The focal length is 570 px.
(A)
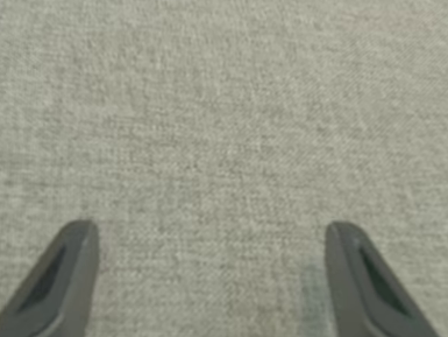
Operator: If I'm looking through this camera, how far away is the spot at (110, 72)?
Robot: 12.8 centimeters.
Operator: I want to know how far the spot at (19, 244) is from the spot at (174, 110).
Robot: 4.6 centimeters.
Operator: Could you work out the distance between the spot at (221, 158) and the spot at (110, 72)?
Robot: 3.3 centimeters.
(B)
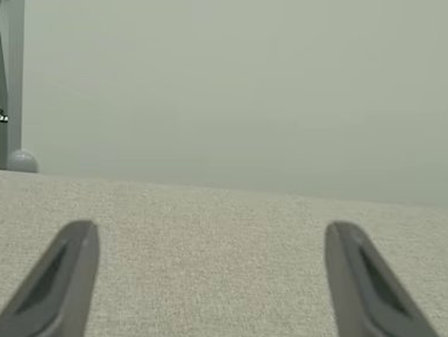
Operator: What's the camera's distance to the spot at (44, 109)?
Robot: 69.4 centimeters.
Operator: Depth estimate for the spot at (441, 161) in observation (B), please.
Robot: 79.5 centimeters.
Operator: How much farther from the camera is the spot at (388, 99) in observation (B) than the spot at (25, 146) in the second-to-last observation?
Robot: 63.7 centimeters.
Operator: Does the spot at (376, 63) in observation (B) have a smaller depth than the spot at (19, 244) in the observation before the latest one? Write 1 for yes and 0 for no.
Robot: 0
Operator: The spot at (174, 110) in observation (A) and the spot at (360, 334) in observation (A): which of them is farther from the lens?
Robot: The spot at (174, 110) in observation (A).
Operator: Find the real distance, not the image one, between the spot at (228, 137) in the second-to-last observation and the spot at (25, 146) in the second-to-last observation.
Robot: 4.3 centimeters.
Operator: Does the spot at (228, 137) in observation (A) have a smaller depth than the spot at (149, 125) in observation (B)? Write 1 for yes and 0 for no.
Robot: 1
